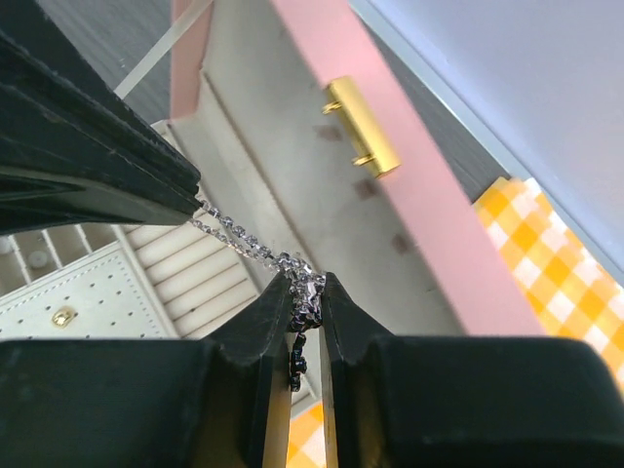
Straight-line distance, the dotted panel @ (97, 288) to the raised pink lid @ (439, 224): 22.5 cm.
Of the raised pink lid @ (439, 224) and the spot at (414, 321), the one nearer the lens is the raised pink lid @ (439, 224).
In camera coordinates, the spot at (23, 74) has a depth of 6.2 cm.
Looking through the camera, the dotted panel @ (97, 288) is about 24.8 cm away.
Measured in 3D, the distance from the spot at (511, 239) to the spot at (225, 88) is 31.8 cm.
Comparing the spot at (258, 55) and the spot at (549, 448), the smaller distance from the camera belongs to the spot at (549, 448).
